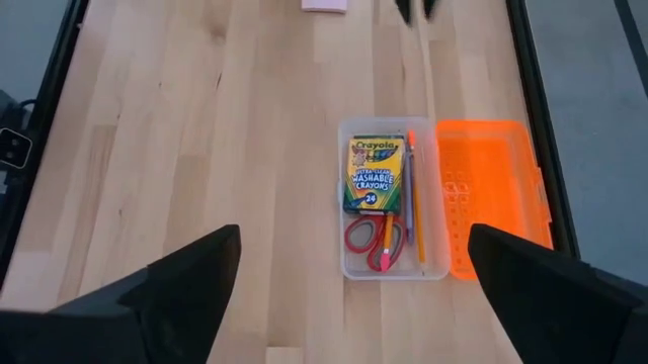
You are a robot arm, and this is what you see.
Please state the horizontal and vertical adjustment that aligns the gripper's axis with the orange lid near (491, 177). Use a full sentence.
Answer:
The sideways and vertical offset from the gripper's axis to the orange lid near (491, 177) is 9.2 inches to the right and 4.1 inches down.
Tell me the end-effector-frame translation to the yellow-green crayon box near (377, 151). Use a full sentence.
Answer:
In gripper coordinates, the offset from the fingertips to the yellow-green crayon box near (377, 151) is 2.4 inches to the right, 2.3 inches down and 12.8 inches forward.
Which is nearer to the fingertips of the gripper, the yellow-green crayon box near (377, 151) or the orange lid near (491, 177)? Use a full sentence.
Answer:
Of the yellow-green crayon box near (377, 151) and the orange lid near (491, 177), the manipulator's fingertips sit nearer to the yellow-green crayon box.
